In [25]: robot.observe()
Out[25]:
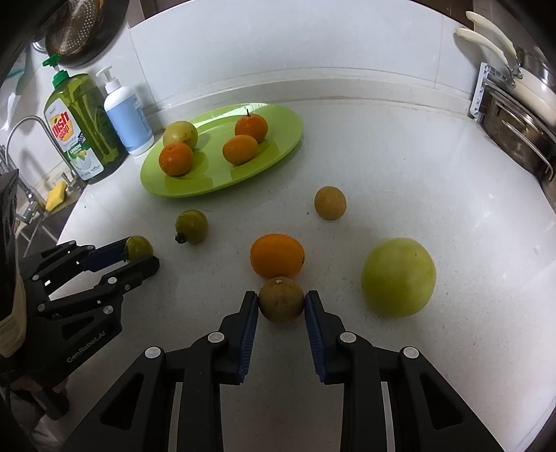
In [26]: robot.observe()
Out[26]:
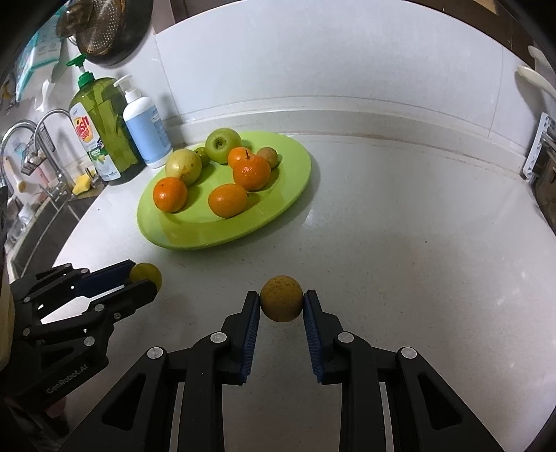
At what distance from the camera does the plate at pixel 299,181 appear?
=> 20.7 cm
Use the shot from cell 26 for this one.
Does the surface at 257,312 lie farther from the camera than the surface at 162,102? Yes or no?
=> no
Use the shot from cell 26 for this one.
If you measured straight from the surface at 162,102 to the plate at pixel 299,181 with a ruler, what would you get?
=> 33.9 cm
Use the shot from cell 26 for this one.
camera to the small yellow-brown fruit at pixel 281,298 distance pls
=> 11.1 cm
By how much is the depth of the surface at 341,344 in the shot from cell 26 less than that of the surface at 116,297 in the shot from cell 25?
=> 3.1 cm
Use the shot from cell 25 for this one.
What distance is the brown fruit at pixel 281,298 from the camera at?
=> 11.3 cm
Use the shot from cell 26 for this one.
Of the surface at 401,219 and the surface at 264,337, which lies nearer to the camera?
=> the surface at 264,337
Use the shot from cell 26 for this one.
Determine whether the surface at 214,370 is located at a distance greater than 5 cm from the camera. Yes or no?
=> yes
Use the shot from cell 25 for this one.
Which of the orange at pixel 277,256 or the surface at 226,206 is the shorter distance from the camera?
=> the orange at pixel 277,256
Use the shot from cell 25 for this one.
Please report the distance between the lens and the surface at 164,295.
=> 15.2 cm
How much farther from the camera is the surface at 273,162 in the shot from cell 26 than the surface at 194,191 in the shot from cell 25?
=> 5.0 cm
